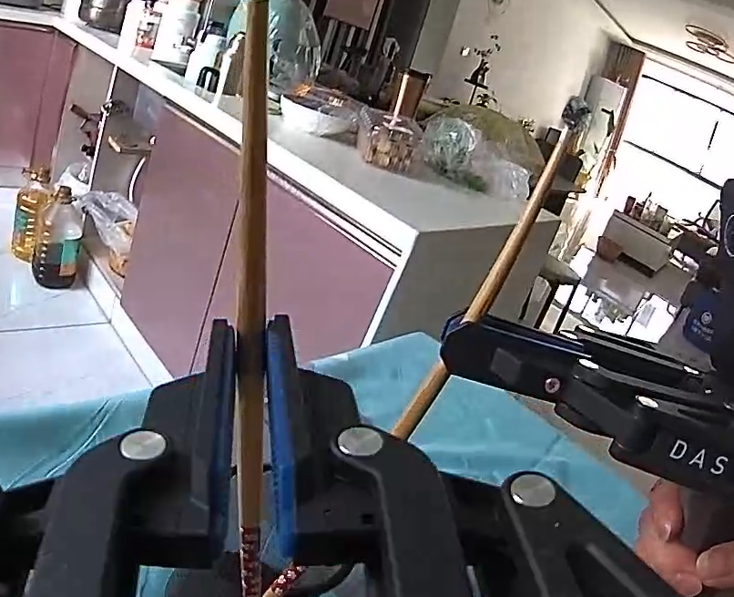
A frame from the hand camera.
The point at (313, 545) is at a depth of 7 cm.
Looking through the camera, the point at (498, 518) is about 8 cm away.
Taking the point at (318, 300) as the reference, the point at (527, 297) is farther away by 33 cm.
The point at (535, 11) has a depth from the camera of 502 cm.
Along the camera's viewing axis, the point at (419, 465) is 8 cm out.
The point at (401, 127) appears at a camera distance of 112 cm.
